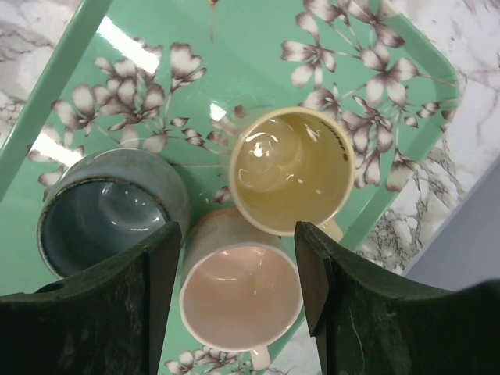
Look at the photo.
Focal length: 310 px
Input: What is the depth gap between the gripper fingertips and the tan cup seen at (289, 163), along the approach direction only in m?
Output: around 0.113 m
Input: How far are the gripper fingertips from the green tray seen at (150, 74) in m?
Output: around 0.165 m
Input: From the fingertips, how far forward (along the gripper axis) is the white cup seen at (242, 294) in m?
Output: around 0.023 m
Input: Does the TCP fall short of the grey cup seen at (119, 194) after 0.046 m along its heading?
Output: yes
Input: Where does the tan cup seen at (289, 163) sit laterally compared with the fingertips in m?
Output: right by 0.043 m
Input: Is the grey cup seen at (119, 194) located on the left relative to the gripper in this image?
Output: yes
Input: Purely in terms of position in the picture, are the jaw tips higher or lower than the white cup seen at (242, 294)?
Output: higher
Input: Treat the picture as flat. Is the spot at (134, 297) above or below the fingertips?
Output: below
